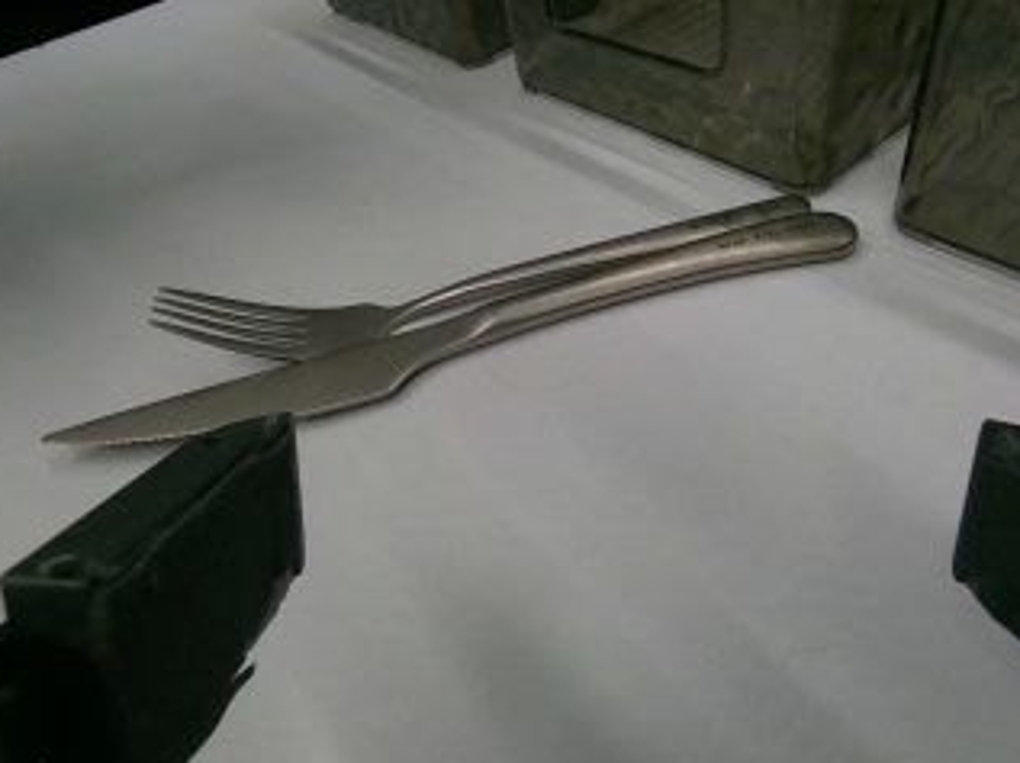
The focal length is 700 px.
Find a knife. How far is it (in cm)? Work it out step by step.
Pixel: (355, 378)
Edges: (125, 443), (853, 228)
Size in the image = √((853 - 125)² + (443 - 228)²) = 759 px
Real size ≈ 20.7 cm
Depth = focal length × real size / size in the image = 700 × 20.7 / 759 = 19.1 cm
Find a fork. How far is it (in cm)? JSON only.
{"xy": [287, 333], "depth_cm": 20.7}
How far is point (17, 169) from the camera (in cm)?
33.1
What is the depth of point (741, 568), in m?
0.139
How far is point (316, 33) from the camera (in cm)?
38.7
